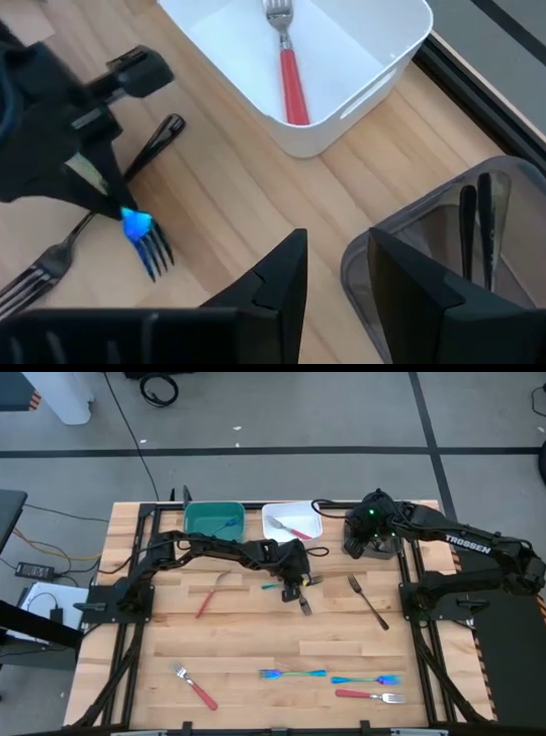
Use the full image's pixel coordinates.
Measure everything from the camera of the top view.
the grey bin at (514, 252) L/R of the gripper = Right
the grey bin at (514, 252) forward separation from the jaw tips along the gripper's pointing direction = 131 millimeters
